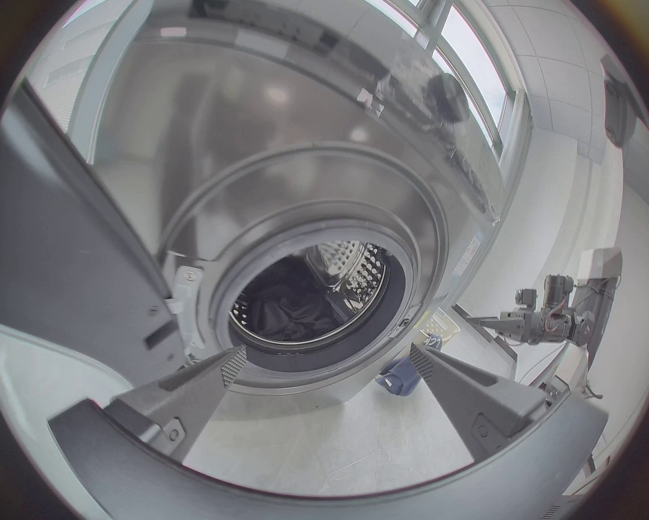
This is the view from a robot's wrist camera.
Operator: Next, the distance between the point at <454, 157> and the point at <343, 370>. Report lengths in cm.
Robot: My estimate is 44.4 centimetres.
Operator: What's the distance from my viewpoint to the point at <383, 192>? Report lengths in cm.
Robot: Close to 17.1 centimetres.
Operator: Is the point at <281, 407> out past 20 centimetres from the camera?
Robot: Yes.
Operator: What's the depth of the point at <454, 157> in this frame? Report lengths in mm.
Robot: Close to 159 millimetres.
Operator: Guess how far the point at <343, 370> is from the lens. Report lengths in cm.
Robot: Looks like 36.5 centimetres.
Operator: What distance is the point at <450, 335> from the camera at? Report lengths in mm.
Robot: About 675 millimetres from the camera.
